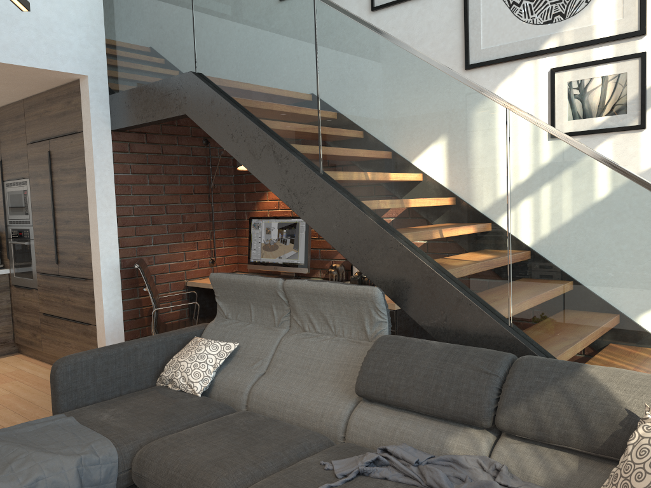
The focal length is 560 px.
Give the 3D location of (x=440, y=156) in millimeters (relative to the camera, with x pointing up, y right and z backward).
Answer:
(401, 529, -2586)

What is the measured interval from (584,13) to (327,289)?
7.03 ft

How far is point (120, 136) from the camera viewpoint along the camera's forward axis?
4427 mm

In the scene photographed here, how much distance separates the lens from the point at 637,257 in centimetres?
209

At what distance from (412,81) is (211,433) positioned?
1837mm

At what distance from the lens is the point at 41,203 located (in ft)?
16.1

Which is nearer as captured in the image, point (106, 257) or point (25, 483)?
point (25, 483)

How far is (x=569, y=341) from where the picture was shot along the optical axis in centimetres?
228

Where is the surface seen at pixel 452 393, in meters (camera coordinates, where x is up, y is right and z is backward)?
(-0.58, 0.49, -2.20)

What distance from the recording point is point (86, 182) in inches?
172

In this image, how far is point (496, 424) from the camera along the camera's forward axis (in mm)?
2064

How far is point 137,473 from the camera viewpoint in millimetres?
2303

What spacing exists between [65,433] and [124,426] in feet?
0.79

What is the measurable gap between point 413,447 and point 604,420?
718 mm

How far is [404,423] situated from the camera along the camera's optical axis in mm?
2308

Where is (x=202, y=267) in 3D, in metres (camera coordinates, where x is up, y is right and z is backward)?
(-0.21, -1.10, -5.05)

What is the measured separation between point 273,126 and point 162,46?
1.26 meters

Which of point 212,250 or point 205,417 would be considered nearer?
point 205,417

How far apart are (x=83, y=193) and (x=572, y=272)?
3.63 metres

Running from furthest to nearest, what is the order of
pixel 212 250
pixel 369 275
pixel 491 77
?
pixel 212 250 → pixel 491 77 → pixel 369 275

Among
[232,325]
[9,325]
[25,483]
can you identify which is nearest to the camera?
[25,483]

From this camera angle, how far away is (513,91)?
138 inches

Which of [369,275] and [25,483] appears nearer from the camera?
[25,483]
